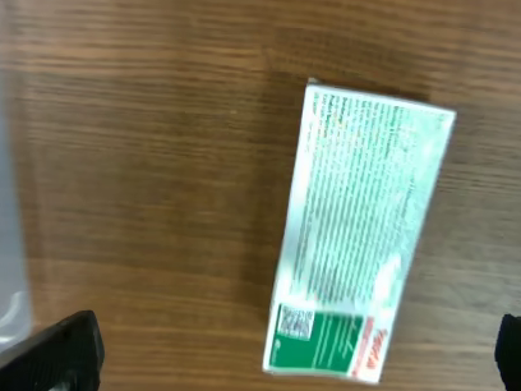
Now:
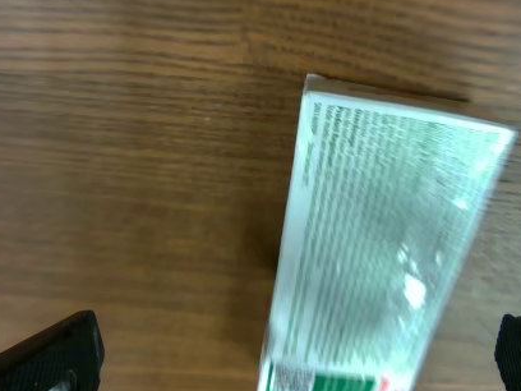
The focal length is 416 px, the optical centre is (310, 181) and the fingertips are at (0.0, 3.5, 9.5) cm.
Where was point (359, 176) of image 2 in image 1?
[346, 145]
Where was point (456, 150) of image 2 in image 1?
[416, 126]
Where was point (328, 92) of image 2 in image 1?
[324, 86]
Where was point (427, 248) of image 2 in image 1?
[398, 204]
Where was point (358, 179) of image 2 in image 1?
[345, 147]
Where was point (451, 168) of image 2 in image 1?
[412, 139]
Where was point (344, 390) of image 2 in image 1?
[337, 328]
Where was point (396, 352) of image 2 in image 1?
[378, 293]
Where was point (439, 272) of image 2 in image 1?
[409, 225]
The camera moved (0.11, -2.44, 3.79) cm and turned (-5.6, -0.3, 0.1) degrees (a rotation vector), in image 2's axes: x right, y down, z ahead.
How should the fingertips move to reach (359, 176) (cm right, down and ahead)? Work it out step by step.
Match in image 1: (346, 145)
Lens distortion: small
With the camera's turn undone = (346, 145) rotated by (5.6, 0.3, -0.1) degrees = (349, 103)
Shift in y = 103 − 176 = -73 px
Pixels from centre = 103 − 181 = -78 px
Depth = (focal length × move down − pixels from centre × move ahead) ÷ shift = (416 × (-2.44) − (-78) × 3.79) ÷ (-73) = (-1015.04 − (-295.62)) ÷ (-73) = -719.42 ÷ (-73) = 9.9 cm
Right of the camera = (x − centre x) × depth ÷ focal length = (359 − 310) × 9.9 ÷ 416 = 1.2 cm
Down from the camera = (y − centre y) × depth ÷ focal length = (176 − 181) × 9.9 ÷ 416 = -0.1 cm
Offset = (right, down, depth) − fingertips = (1.2, -0.1, 9.9) − (0.0, 3.5, 9.5) = (1.2, -3.6, 0.4) cm
Between the fingers? no
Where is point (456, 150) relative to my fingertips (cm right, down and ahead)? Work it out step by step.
Match in image 1: (416, 126)
Lens distortion: small
With the camera's turn undone = (416, 126) rotated by (5.6, 0.3, -0.1) degrees = (420, 84)
Shift in y = 84 − 150 = -66 px
Pixels from centre = 84 − 181 = -97 px
Depth = (focal length × move down − pixels from centre × move ahead) ÷ shift = (416 × (-2.44) − (-97) × 3.79) ÷ (-66) = (-1015.04 − (-367.63)) ÷ (-66) = -647.41 ÷ (-66) = 9.8 cm
Right of the camera = (x − centre x) × depth ÷ focal length = (456 − 310) × 9.8 ÷ 416 = 3.4 cm
Down from the camera = (y − centre y) × depth ÷ focal length = (150 − 181) × 9.8 ÷ 416 = -0.7 cm
Offset = (right, down, depth) − fingertips = (3.4, -0.7, 9.8) − (0.0, 3.5, 9.5) = (3.4, -4.2, 0.3) cm
Between the fingers? no
